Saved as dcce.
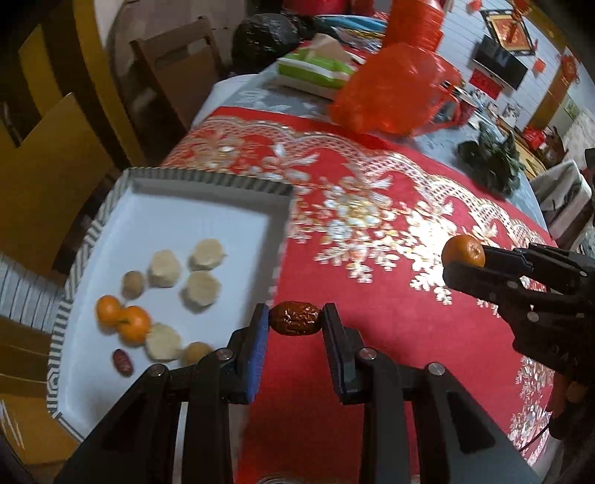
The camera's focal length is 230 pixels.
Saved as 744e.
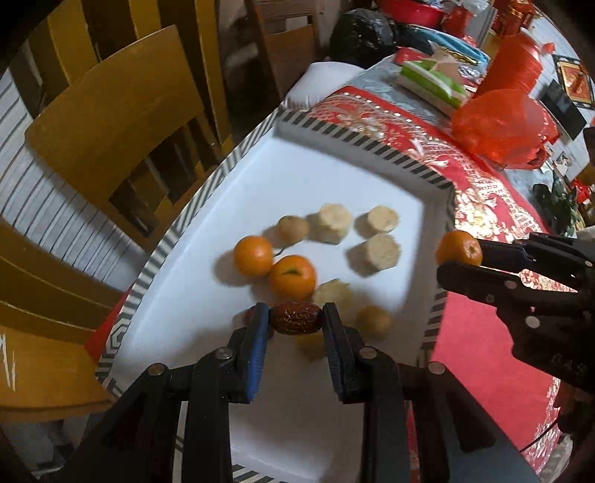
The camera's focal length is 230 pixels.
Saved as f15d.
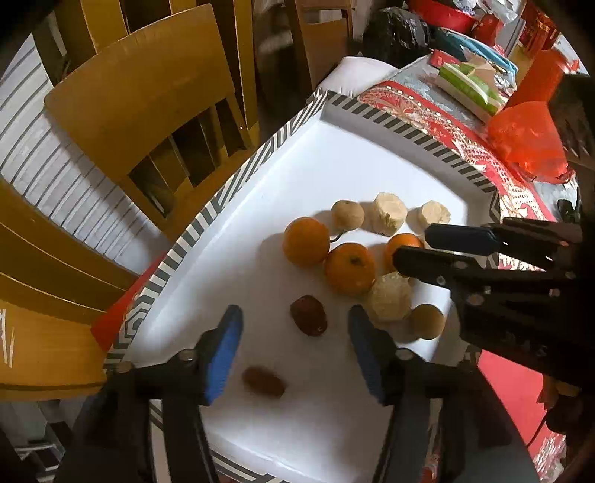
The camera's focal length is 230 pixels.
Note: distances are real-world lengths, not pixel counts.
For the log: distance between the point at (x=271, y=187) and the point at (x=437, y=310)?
about 170 millimeters
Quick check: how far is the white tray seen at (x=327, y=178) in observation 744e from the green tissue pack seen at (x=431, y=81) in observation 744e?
about 377 millimeters
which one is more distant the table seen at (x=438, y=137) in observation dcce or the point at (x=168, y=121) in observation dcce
the point at (x=168, y=121) in observation dcce
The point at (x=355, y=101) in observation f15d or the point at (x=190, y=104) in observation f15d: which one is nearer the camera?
the point at (x=355, y=101) in observation f15d
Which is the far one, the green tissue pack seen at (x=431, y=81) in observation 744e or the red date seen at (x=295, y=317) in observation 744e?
the green tissue pack
